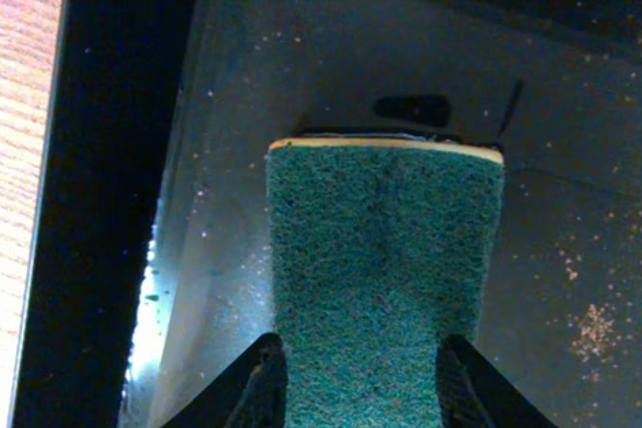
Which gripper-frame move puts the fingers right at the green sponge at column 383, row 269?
0.6 centimetres to the right; 1.5 centimetres up; 1.1 centimetres forward.
